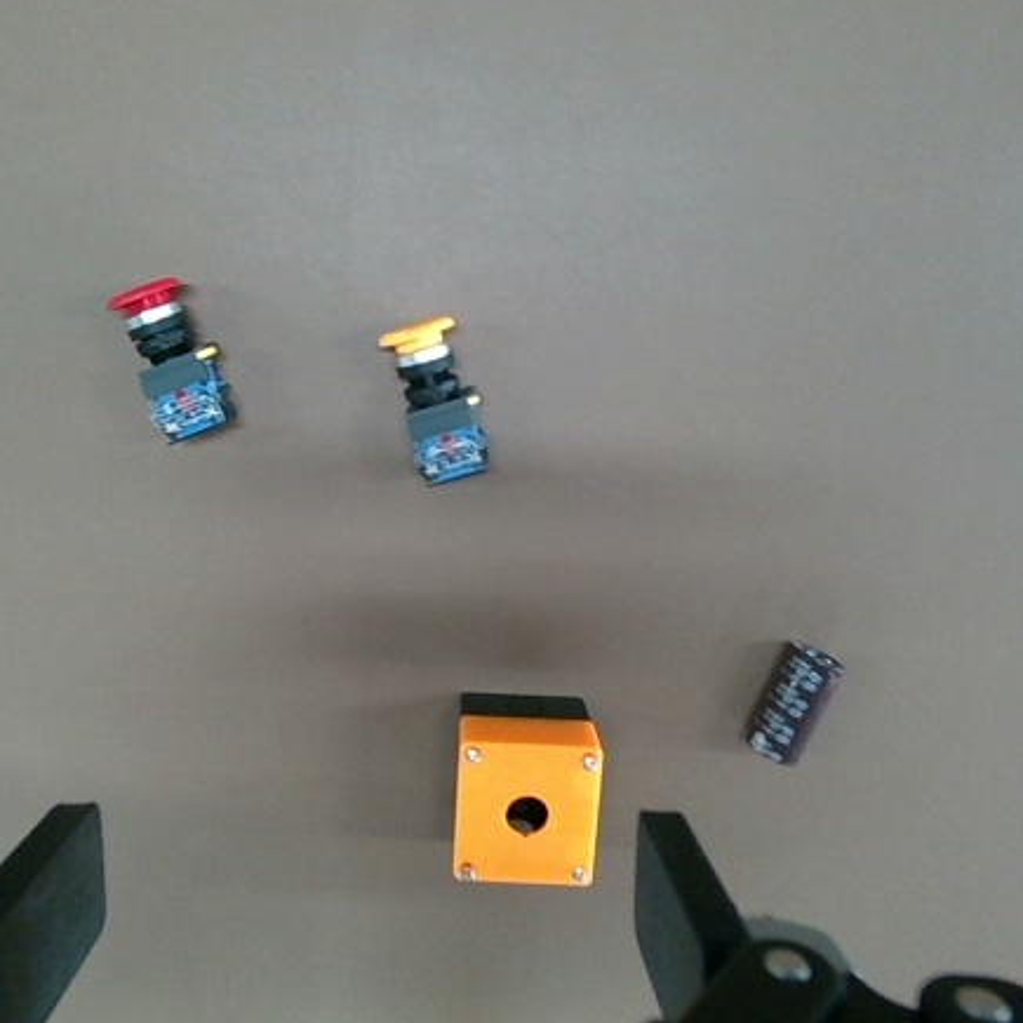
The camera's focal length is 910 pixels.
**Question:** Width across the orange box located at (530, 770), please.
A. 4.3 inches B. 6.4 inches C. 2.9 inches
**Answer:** C.

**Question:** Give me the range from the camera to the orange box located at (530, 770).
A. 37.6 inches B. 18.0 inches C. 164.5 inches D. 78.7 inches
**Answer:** B.

